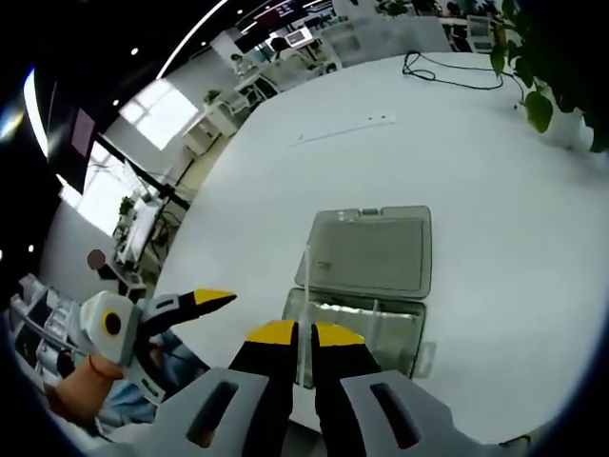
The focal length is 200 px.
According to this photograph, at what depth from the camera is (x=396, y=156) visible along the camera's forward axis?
1.032 ft

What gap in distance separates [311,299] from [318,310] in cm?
1.8

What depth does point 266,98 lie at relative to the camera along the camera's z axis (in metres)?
2.81

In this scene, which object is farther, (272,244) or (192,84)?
(192,84)

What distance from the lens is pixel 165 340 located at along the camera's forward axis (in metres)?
0.80

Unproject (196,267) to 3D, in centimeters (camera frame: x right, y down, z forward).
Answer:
(-28.5, 8.9, 46.8)

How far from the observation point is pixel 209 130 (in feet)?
12.75

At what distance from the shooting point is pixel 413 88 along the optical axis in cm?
39.3

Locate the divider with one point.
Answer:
(305, 328)

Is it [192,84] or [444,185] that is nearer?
[444,185]

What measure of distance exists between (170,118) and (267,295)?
17.852ft

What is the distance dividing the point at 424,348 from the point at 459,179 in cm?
24.3

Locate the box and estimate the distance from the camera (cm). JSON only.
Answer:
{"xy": [366, 251], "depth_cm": 24.0}

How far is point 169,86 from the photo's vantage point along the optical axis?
3.25 metres

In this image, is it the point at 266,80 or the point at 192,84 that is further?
the point at 192,84

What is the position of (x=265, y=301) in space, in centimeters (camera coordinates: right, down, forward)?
(-6.3, 11.0, 30.9)

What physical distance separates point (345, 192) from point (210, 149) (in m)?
4.54

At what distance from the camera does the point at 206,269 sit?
0.44m

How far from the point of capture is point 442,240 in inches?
8.42
